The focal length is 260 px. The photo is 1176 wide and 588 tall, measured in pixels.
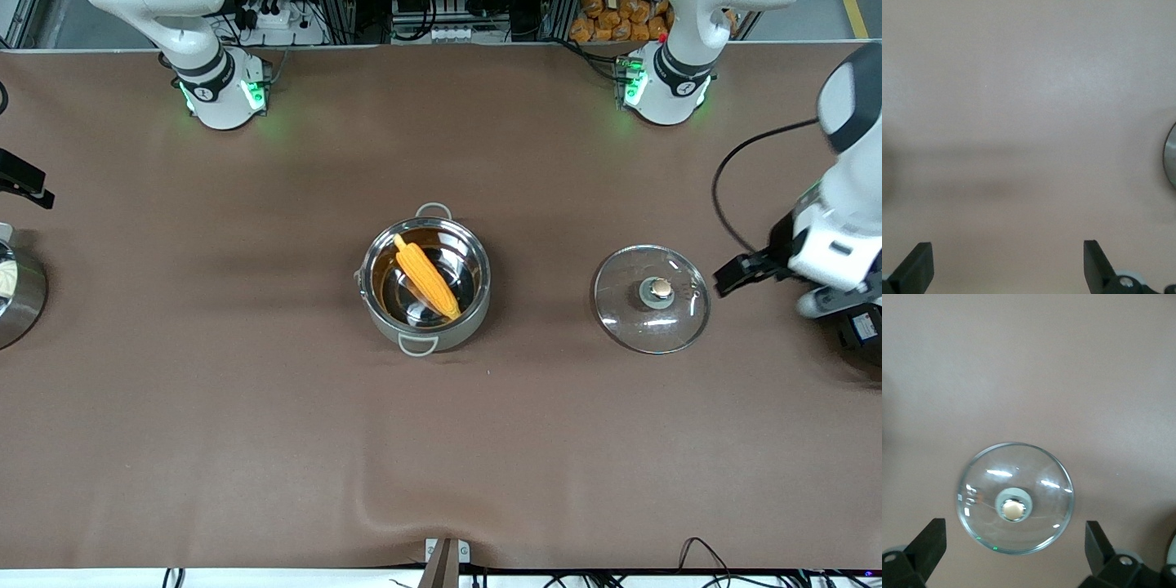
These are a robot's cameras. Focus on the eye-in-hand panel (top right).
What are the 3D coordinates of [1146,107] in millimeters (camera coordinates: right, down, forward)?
(261, -87, 572)

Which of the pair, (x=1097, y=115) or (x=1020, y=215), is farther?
(x=1020, y=215)

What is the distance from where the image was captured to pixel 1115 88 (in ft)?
1.863

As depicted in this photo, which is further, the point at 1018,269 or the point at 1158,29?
the point at 1018,269

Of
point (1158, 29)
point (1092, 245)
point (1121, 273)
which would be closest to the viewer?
point (1092, 245)

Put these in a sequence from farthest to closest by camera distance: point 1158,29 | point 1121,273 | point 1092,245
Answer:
point 1121,273
point 1158,29
point 1092,245

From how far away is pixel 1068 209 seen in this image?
61.2 cm

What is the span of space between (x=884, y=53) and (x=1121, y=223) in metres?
0.675

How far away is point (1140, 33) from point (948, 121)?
0.463m

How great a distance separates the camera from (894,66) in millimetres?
574

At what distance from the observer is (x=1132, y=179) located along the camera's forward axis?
59.7 centimetres

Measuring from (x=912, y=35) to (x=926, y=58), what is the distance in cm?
5.5

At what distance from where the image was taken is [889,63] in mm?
574

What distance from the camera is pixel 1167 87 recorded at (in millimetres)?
564

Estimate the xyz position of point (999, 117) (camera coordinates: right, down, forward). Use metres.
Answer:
(-0.066, -0.068, 0.585)

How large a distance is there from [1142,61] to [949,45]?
423mm

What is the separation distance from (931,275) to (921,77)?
1.689 ft

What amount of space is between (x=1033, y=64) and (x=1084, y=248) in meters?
0.464

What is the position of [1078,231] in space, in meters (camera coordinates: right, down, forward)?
(0.119, 0.206, 0.619)

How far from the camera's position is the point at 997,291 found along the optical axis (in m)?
0.648

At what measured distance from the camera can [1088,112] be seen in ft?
1.893

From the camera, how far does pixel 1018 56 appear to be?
0.564 m

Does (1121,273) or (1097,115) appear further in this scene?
(1121,273)
